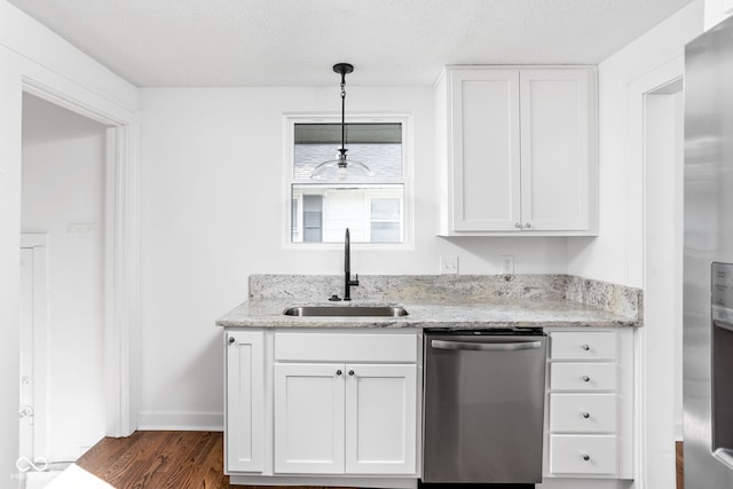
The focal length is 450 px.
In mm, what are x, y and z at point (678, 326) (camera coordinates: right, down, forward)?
(1550, 410, 2229)

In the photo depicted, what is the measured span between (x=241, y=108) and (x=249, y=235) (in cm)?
83

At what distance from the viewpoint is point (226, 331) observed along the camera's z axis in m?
2.23

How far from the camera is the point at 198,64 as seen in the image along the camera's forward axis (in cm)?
255

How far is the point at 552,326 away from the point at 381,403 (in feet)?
3.00

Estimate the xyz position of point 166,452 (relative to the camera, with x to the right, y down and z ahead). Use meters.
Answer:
(-1.16, 1.21, 2.61)

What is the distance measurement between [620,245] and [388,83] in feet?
5.37

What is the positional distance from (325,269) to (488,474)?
4.90 ft

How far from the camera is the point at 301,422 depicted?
222 cm

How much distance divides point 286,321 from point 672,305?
187 centimetres

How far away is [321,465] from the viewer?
2.22 meters

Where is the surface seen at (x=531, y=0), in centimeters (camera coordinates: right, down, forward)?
(69, -102, 187)

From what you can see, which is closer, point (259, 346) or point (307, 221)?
point (259, 346)

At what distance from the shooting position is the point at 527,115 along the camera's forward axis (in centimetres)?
253

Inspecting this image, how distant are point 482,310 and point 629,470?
1016mm

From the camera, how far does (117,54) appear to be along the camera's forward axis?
241cm

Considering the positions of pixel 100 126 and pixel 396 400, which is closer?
pixel 396 400

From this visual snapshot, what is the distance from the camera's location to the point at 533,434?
7.07ft

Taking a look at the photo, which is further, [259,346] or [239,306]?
[239,306]

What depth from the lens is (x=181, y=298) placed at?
2928mm

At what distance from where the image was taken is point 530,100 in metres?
2.53
